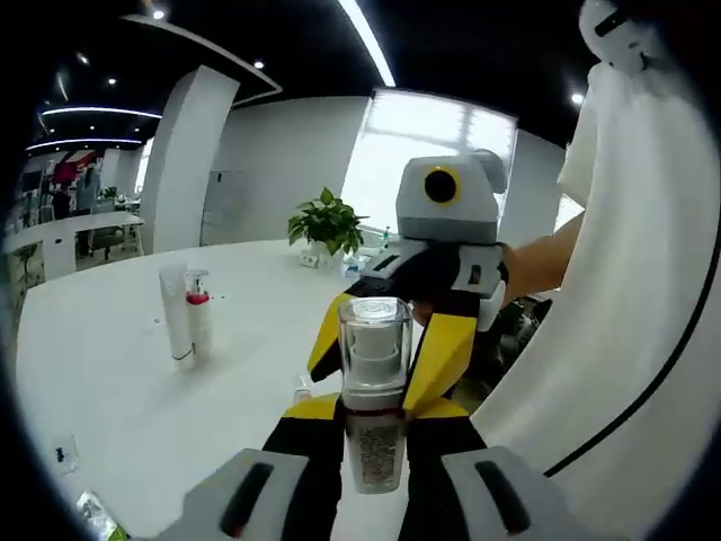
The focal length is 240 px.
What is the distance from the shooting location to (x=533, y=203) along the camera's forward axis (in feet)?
6.885

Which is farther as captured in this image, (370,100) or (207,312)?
(370,100)

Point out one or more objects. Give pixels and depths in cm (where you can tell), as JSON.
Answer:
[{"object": "white table", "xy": [124, 383]}, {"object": "pump bottle", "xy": [374, 395], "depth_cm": 8.7}, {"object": "tube", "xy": [175, 325], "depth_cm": 25.8}]

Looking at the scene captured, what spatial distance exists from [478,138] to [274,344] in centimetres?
277.8

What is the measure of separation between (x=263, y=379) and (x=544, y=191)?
9.859 feet

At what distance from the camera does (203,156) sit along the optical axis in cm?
190.4

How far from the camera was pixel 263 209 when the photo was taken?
2.744 m

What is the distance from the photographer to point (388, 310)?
0.093 metres

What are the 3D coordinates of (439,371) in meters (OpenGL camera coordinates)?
(0.025, -0.031, -0.079)

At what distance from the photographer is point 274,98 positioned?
2.411 meters

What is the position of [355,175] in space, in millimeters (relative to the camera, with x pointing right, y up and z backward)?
(-181, 1240, -2482)

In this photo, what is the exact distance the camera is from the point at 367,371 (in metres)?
0.088

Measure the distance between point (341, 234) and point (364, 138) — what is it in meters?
1.953

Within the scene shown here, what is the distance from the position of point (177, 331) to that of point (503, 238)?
105.71 inches

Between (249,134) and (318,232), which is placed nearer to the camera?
(318,232)

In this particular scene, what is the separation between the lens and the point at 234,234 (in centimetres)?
290.0

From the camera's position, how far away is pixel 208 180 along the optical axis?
280.5cm

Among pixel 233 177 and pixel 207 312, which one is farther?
pixel 233 177
